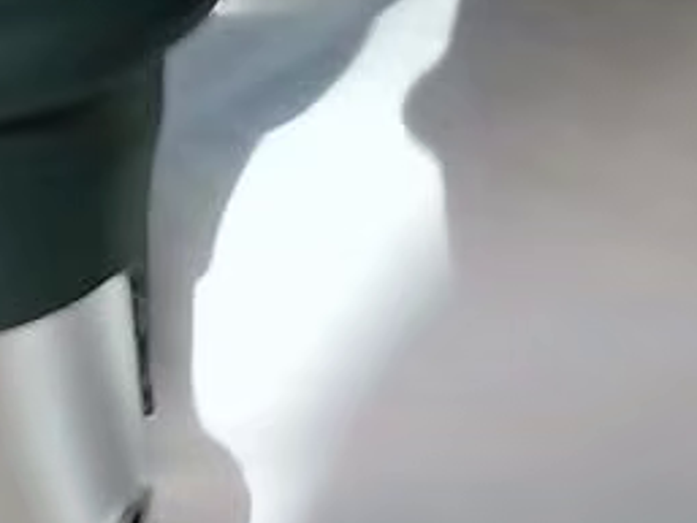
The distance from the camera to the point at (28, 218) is 8.3 cm.
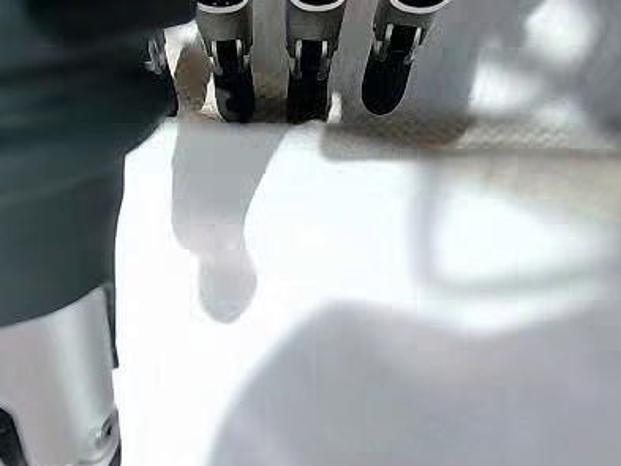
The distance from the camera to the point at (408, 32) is 13.7 cm.
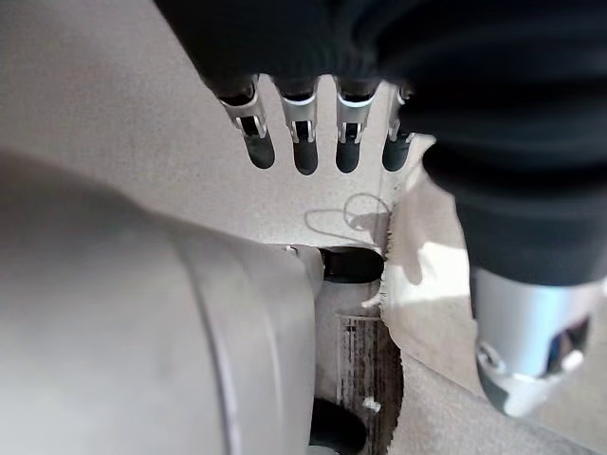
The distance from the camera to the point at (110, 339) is 8.0 cm.
